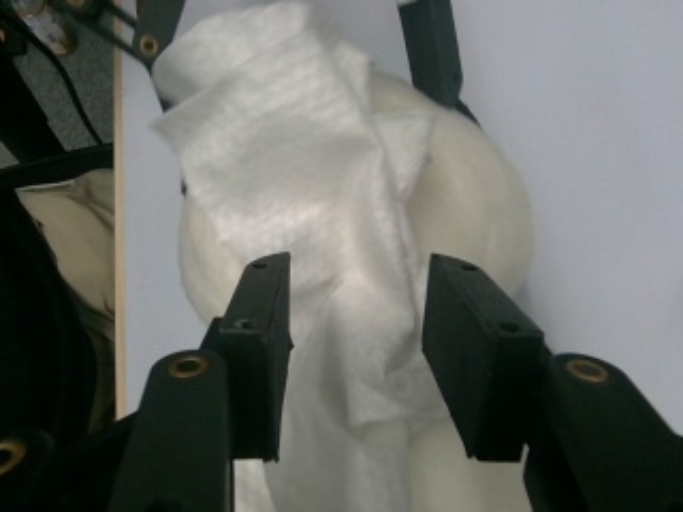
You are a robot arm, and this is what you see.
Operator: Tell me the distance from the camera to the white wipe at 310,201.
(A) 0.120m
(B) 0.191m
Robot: (A) 0.120m
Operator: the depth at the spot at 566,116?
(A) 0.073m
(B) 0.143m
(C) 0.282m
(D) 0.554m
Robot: (C) 0.282m
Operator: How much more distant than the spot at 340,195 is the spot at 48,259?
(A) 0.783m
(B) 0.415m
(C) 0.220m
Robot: (C) 0.220m
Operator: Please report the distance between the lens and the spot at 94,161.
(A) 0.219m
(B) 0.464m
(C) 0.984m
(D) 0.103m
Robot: (B) 0.464m
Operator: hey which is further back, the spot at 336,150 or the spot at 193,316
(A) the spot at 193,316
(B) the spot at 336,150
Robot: (A) the spot at 193,316
